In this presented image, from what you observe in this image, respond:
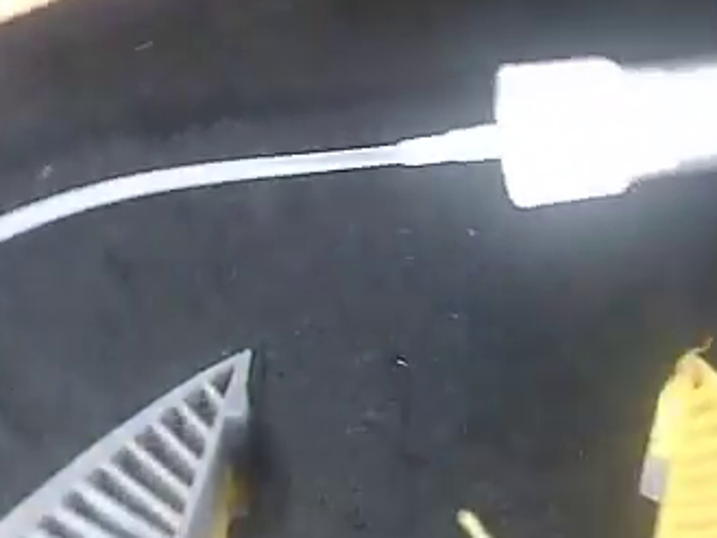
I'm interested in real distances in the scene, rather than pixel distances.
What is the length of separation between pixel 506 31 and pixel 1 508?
13.7 centimetres

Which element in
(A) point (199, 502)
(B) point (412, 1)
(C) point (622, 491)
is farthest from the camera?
(C) point (622, 491)

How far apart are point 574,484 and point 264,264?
7.7 centimetres

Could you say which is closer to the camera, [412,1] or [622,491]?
[412,1]

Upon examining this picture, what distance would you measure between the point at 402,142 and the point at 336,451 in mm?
64

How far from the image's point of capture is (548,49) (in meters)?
0.168

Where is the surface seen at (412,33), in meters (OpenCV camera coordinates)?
(0.009, -0.040, 0.168)

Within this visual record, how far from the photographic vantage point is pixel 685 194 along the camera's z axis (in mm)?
176

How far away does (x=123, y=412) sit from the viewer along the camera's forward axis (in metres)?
0.195

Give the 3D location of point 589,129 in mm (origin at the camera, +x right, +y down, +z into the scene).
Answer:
(40, -24, 171)

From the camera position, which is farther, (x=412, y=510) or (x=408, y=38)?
(x=412, y=510)

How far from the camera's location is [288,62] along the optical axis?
17.0 cm

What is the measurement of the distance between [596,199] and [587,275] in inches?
0.58

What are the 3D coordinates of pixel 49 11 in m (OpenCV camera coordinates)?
(-0.052, -0.044, 0.168)

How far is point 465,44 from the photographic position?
0.168 metres

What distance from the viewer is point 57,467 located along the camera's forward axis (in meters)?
0.199

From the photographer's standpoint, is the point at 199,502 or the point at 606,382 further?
the point at 606,382

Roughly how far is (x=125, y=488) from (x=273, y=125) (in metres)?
0.085

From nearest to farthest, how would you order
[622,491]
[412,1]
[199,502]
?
[199,502] → [412,1] → [622,491]

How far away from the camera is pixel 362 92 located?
0.172m

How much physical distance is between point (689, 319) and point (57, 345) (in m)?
0.119

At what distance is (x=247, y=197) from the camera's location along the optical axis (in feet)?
0.587

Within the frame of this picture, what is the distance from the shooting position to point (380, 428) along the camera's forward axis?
19.5 cm
